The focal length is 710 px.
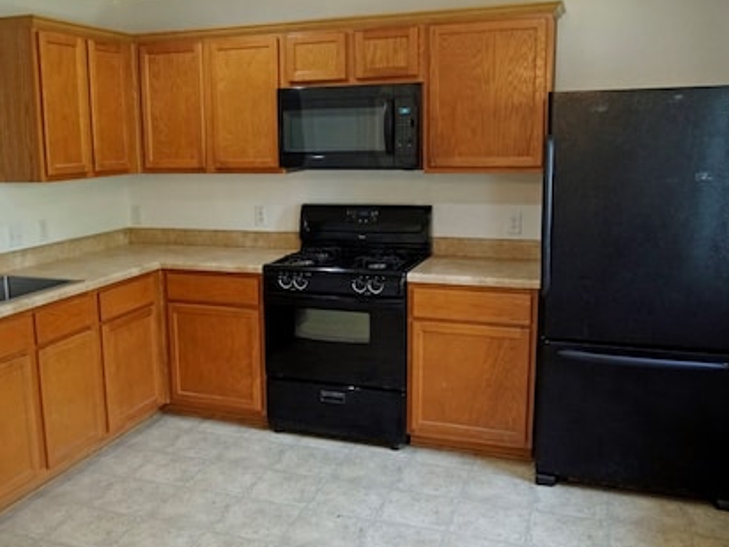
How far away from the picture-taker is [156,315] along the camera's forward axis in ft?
12.3

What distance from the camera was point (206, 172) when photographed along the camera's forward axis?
390 centimetres

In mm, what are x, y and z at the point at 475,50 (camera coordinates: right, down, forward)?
(511, -1043, 3365)

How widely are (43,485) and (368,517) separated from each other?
145 cm

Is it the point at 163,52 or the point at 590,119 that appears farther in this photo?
the point at 163,52

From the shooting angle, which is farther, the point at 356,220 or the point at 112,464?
the point at 356,220

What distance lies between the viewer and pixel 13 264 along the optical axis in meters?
3.47

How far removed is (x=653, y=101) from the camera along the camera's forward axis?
9.26 feet

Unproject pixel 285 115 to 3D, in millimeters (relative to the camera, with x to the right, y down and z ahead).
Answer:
(-411, -817, 3642)

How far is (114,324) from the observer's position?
3.40 metres

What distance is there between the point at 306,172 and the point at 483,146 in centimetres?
107

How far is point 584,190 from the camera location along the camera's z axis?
116 inches

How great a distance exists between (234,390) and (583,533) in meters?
1.82

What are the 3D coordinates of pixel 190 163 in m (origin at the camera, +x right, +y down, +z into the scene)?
(-0.98, -0.62, 3.90)

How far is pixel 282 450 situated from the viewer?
11.5 feet

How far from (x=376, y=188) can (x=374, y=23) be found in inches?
34.4

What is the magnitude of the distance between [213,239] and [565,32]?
88.1 inches

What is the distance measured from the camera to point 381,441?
355 cm

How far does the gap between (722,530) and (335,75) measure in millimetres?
2608

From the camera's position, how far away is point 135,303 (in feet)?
11.7

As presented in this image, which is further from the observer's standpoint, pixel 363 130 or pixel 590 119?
pixel 363 130
